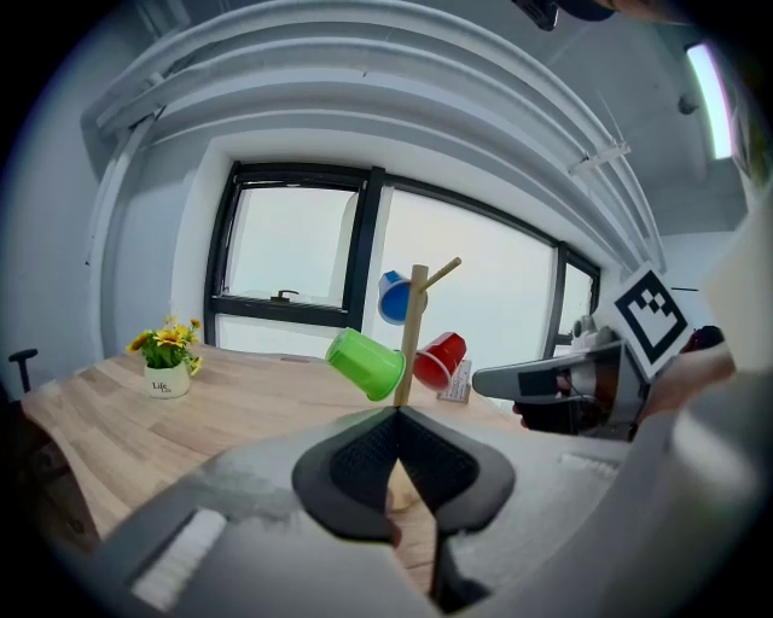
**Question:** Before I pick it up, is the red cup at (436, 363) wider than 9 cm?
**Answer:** Nope.

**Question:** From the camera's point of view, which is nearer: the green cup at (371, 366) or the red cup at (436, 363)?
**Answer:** green cup

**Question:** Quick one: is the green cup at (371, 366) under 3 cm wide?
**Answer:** Nope.

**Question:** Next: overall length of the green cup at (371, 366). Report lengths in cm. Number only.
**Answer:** 8.6

